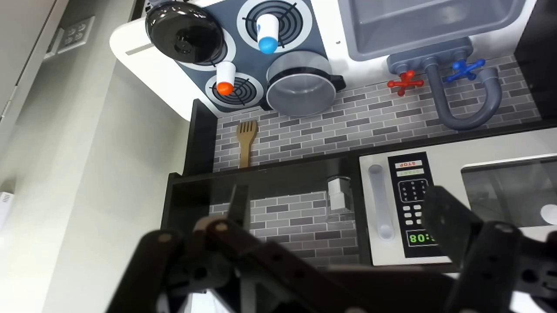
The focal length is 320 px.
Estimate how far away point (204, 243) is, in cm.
11.2
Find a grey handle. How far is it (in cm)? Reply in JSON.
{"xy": [385, 231], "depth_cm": 39.2}
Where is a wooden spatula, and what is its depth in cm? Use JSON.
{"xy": [246, 131], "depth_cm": 69.6}
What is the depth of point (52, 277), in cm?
65.1
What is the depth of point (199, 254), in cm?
11.1
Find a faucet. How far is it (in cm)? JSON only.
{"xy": [424, 58], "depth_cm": 53.9}
